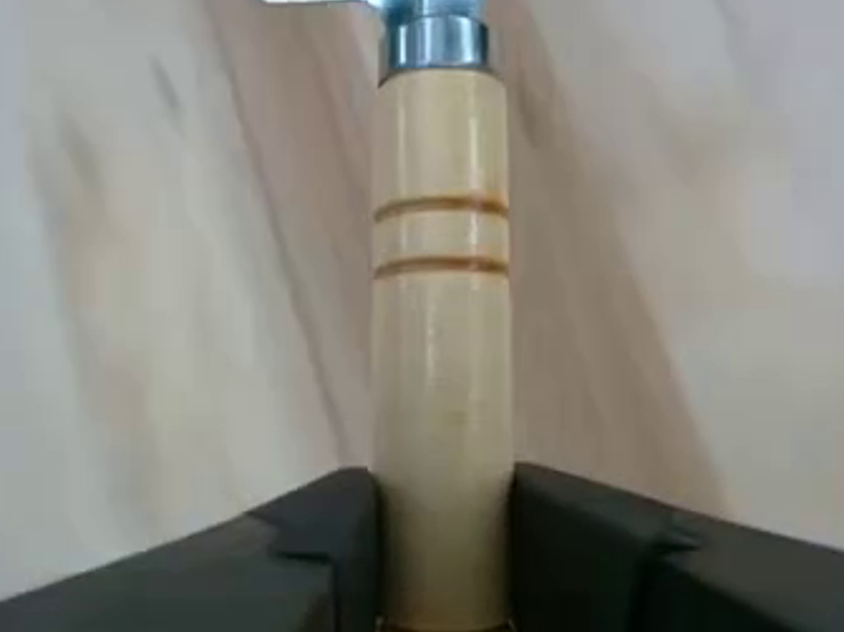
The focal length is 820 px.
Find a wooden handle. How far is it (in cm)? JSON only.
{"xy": [444, 439], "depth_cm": 9.2}
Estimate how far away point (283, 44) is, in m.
0.20
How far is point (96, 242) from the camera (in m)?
0.19
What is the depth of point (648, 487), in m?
0.17
